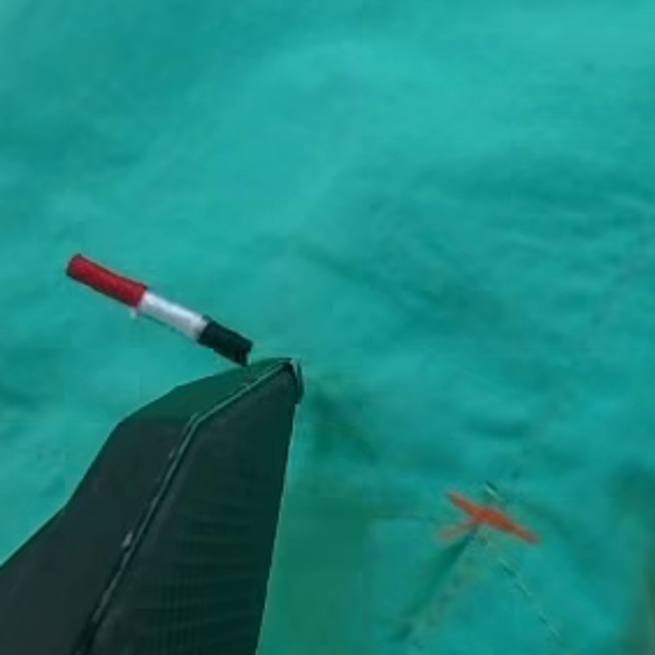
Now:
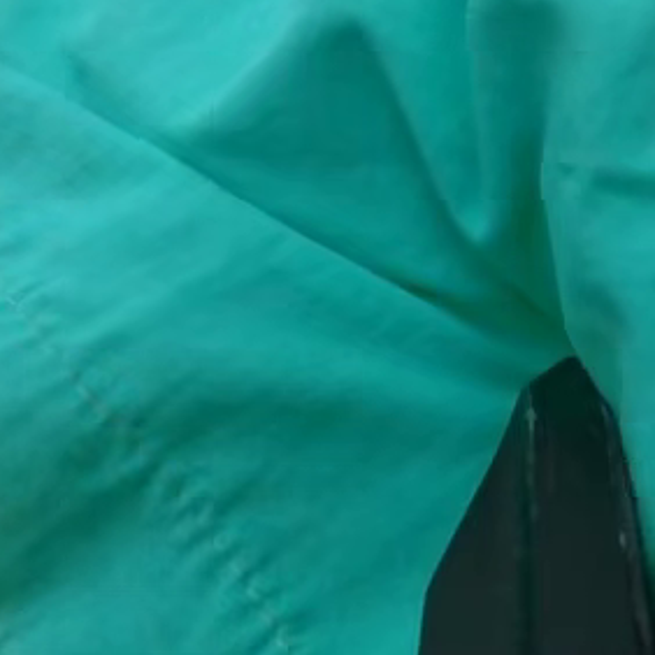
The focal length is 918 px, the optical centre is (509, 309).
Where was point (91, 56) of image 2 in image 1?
out of view
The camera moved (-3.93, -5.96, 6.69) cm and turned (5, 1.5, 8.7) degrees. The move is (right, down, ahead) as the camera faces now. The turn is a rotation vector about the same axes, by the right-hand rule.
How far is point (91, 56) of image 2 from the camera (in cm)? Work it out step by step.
Match in image 1: out of view, so can't triangulate
Depth by eye ≈ 11.3 cm
